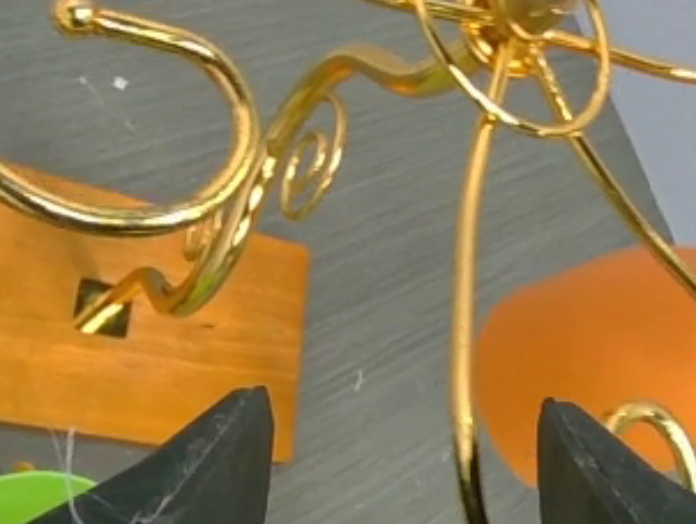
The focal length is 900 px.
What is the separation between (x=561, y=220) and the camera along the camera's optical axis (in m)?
0.65

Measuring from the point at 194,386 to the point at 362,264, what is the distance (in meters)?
0.14

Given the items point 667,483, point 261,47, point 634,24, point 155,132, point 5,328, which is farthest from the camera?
point 634,24

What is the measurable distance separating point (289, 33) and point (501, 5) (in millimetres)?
397

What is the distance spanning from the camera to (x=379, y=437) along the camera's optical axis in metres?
0.52

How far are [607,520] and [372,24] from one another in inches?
21.55

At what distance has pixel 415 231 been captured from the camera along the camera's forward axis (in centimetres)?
57.7

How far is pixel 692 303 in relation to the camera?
10.54 inches

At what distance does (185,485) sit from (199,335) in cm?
36.5

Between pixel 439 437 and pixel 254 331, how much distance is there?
14.0cm

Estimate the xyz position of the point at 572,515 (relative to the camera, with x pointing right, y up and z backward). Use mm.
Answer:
(29, -33, -113)

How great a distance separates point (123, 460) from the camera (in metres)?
0.44

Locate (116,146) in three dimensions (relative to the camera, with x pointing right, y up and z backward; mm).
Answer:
(-121, 60, -489)

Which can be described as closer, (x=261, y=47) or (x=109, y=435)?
(x=109, y=435)

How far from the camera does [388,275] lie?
0.56 m

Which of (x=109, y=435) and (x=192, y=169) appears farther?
(x=192, y=169)

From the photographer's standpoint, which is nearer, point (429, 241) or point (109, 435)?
point (109, 435)

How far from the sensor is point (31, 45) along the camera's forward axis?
48.2cm

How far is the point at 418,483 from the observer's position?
0.52 meters

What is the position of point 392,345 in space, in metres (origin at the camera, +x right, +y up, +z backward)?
(0.028, -0.050, -0.542)

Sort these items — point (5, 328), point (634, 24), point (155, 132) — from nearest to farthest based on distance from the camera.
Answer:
point (5, 328) → point (155, 132) → point (634, 24)

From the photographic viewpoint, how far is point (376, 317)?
0.54 m

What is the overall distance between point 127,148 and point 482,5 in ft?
1.09
